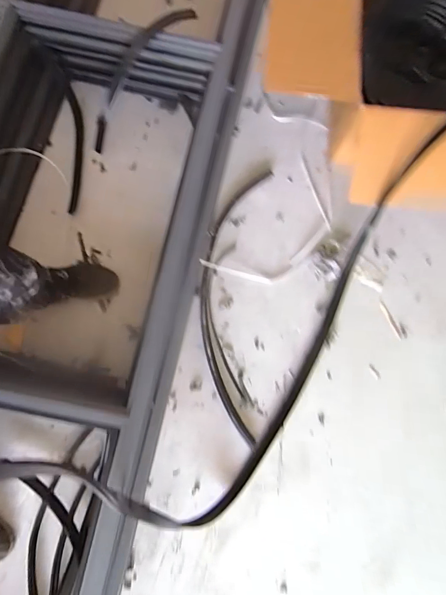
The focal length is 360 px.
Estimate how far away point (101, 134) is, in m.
1.128
